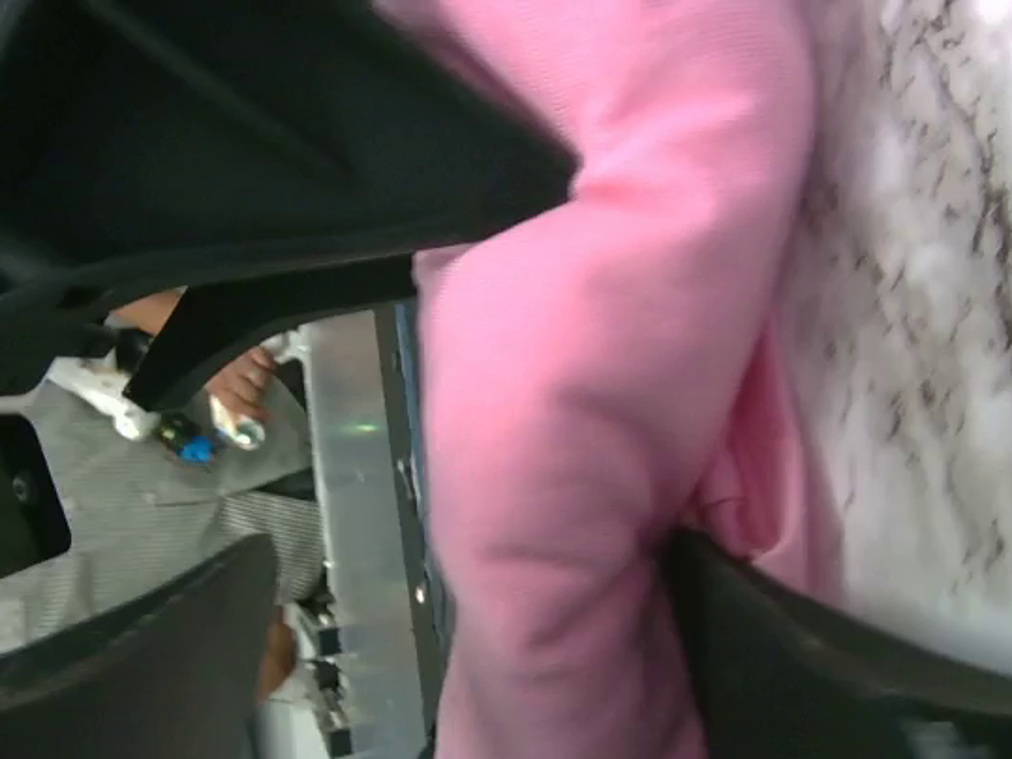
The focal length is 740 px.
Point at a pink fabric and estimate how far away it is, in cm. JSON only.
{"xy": [609, 402], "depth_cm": 11.2}
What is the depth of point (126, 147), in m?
0.116
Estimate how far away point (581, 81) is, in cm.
10.5
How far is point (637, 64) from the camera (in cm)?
10.1
